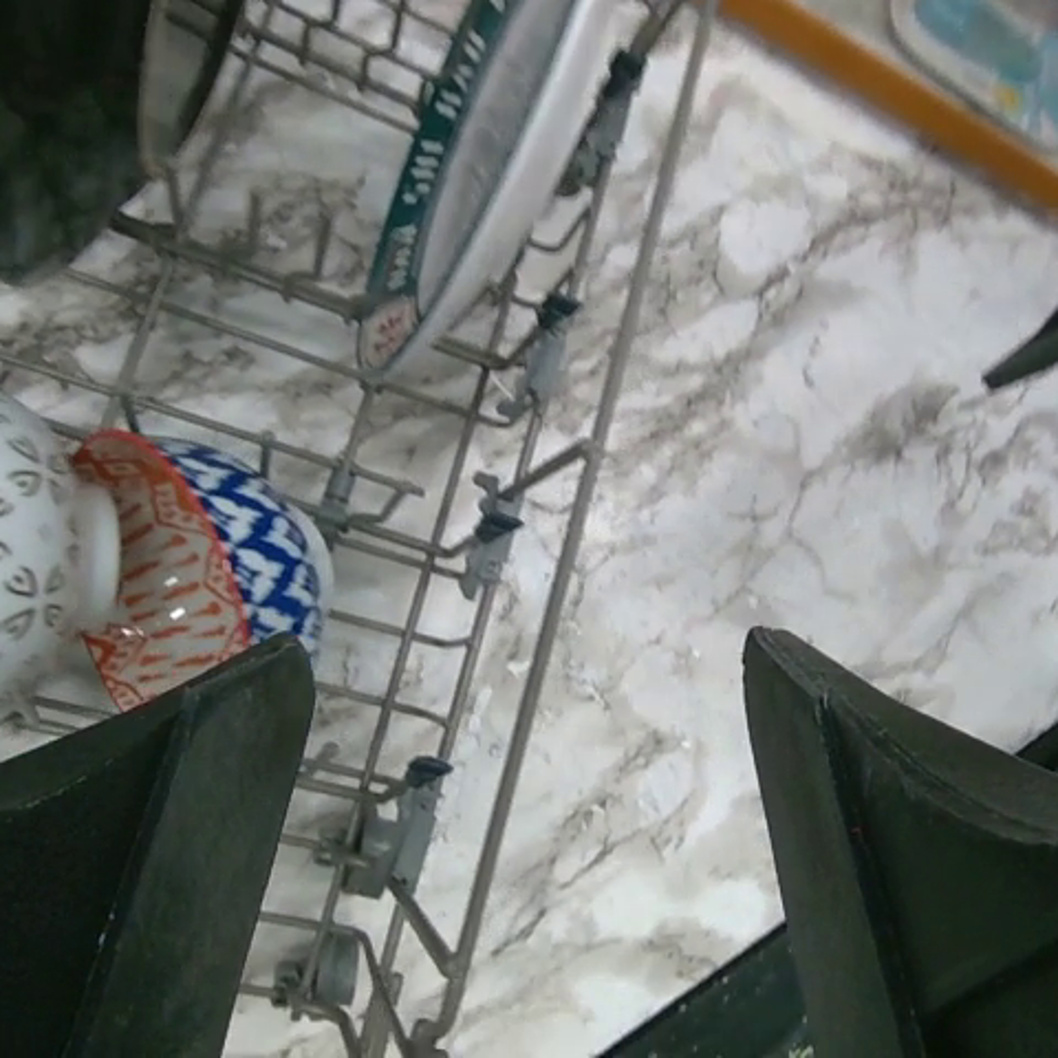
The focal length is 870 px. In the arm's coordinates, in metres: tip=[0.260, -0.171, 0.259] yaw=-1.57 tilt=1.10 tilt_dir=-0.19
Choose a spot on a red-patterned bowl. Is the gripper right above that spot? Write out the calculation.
Red-patterned bowl: pixel (179, 618)
Going straight down, the gripper lands at: (347, 687)
Gap right in the picture ~ -0.062 m
Gap up in the picture ~ 0.017 m
Picture right, in the arm's axes = (cos(yaw), sin(yaw)) = (cos(-1.57), sin(-1.57)) = (0.001, -1.000)
Picture up, in the arm's axes = (-sin(yaw), cos(yaw)) = (1.000, 0.001)
Move = gap right * picture right + gap up * picture up = -0.062 * (0.001, -1.000) + 0.017 * (1.000, 0.001) = (0.017, 0.062) m
Goal = tip + move = (0.260, -0.171) + (0.017, 0.062) = (0.277, -0.109) m
Length of the move = sqrt(0.017**2 + 0.062**2) = 0.064 m
Lined up (within 0.02 m)? 0.064 >= 0.02, so no
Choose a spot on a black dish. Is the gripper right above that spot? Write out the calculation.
Black dish: pixel (71, 98)
Going straight down, the gripper lands at: (347, 687)
Gap right in the picture ~ -0.092 m
Gap up in the picture ~ 0.132 m
Picture right, in the arm's axes = (cos(yaw), sin(yaw)) = (cos(-1.57), sin(-1.57)) = (0.001, -1.000)
Picture up, in the arm's axes = (-sin(yaw), cos(yaw)) = (1.000, 0.001)
Move = gap right * picture right + gap up * picture up = -0.092 * (0.001, -1.000) + 0.132 * (1.000, 0.001) = (0.132, 0.092) m
Goal = tip + move = (0.260, -0.171) + (0.132, 0.092) = (0.392, -0.079) m
Length of the move = sqrt(0.132**2 + 0.092**2) = 0.161 m
Lined up (within 0.02 m)? 0.161 >= 0.02, so no
